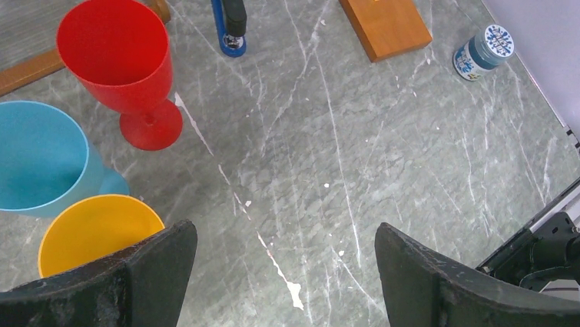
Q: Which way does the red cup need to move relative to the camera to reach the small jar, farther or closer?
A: farther
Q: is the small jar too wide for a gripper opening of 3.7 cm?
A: yep
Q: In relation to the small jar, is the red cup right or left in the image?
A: left
